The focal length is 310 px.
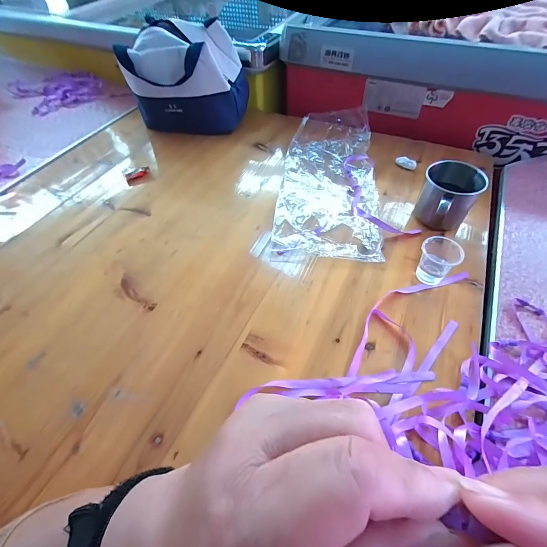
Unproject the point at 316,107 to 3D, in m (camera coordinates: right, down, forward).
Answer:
(0.106, -0.407, 0.762)

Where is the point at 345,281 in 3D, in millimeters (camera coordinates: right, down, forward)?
(103, 11, 445)

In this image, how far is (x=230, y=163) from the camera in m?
0.637

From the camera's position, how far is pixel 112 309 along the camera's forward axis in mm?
430

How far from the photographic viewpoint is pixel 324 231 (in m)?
0.499

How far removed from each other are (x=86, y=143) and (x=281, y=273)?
58.3 cm

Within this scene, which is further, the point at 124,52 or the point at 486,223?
the point at 124,52

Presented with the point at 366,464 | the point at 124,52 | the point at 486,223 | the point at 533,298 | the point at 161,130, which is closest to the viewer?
the point at 366,464

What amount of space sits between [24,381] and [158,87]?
1.887 feet

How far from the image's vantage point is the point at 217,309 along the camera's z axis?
0.421 metres

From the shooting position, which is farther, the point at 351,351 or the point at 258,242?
the point at 258,242

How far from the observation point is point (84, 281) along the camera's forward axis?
459mm

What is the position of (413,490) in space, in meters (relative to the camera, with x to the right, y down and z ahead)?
(0.040, 0.062, 0.089)

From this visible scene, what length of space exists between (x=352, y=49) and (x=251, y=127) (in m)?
0.262

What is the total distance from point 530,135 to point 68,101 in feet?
3.616

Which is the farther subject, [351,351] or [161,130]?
[161,130]

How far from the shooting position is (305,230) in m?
0.501

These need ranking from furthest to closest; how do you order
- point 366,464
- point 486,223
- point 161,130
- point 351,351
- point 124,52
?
point 161,130 → point 124,52 → point 486,223 → point 351,351 → point 366,464

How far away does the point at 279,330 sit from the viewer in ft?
1.313

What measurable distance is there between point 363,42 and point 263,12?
6.962 feet

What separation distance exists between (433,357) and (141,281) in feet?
1.313

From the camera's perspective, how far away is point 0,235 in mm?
518

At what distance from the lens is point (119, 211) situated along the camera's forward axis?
549 mm
